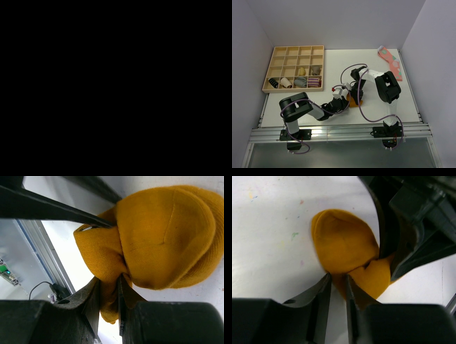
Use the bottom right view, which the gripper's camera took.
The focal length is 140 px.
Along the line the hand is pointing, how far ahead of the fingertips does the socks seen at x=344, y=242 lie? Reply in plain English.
Along the gripper's pointing direction, the socks seen at x=344, y=242 lies ahead of the fingertips by 1.5 inches.

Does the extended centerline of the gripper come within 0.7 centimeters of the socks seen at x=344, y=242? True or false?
false

